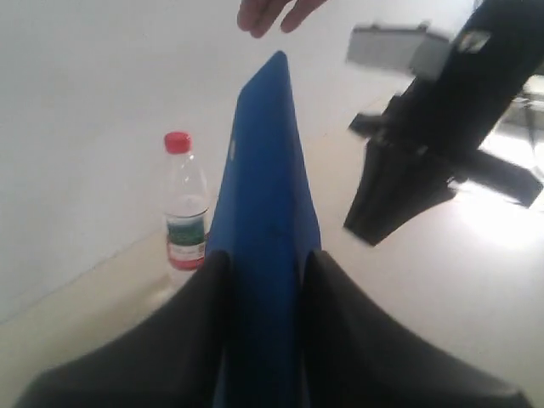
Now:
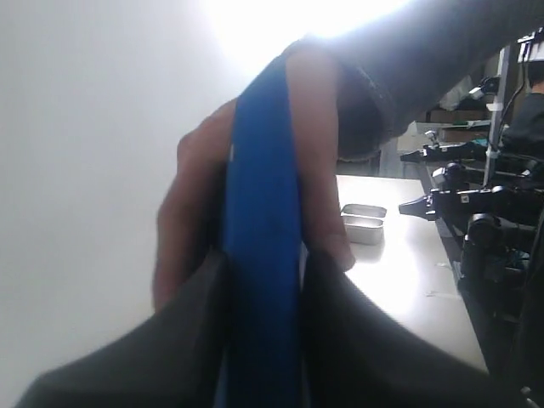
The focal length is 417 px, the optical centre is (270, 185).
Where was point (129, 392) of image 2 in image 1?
on the gripper
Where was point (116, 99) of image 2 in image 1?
out of view
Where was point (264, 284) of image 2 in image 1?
on the gripper
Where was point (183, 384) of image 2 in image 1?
on the gripper
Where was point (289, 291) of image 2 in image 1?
on the gripper
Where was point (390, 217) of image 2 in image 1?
out of view
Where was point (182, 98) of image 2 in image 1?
out of view
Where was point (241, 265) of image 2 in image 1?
on the gripper
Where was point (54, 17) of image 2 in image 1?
out of view
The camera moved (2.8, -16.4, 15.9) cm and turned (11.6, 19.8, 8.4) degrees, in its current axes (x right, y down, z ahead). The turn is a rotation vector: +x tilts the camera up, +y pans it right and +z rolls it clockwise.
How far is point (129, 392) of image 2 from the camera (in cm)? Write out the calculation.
Match in image 1: it moves with the camera, so can't triangulate
Depth by eye ≈ 5.0 cm
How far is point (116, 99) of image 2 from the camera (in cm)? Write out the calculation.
Match in image 1: out of view, so can't triangulate
Depth by eye ≈ 72.3 cm
